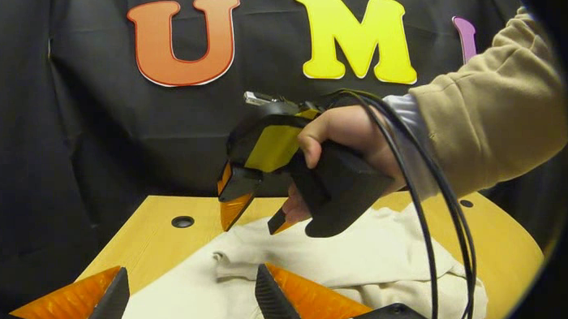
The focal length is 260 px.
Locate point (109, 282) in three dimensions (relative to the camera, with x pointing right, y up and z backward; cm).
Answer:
(-8.4, -7.5, -9.7)

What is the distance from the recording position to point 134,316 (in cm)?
25.4

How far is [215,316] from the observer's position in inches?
11.26

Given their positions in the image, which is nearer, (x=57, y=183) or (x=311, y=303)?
(x=311, y=303)

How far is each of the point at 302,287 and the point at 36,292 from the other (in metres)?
0.981

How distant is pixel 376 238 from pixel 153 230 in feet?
1.584

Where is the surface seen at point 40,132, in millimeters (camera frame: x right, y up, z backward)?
(-656, 93, -479)

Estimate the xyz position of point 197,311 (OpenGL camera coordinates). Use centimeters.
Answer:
(-10.0, -24.1, -29.0)

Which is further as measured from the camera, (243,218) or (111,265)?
(243,218)

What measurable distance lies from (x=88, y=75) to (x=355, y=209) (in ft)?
2.344

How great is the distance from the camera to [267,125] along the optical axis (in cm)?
24.1

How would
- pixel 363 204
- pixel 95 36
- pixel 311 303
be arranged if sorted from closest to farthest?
pixel 311 303 < pixel 363 204 < pixel 95 36

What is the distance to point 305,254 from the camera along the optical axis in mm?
440

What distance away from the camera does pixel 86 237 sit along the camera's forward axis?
647 mm

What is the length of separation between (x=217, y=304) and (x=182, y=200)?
1.362 feet

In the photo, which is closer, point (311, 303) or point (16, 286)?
point (311, 303)

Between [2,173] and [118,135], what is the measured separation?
375 mm

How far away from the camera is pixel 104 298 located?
81 mm

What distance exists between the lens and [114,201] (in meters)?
0.654

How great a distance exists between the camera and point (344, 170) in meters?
0.197

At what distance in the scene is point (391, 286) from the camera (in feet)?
1.171

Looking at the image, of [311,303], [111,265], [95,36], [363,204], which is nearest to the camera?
[311,303]

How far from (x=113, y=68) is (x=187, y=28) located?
0.235 meters
